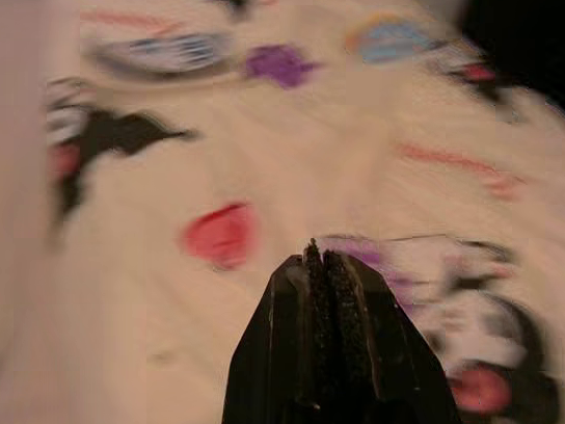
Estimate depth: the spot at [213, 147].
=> 50.2 cm
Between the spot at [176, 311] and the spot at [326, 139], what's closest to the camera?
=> the spot at [176, 311]
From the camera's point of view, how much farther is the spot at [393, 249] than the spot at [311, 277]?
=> 34.4 cm
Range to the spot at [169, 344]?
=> 35.2 cm
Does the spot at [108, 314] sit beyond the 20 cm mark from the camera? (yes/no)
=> yes
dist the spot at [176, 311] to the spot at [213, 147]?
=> 21.2 cm
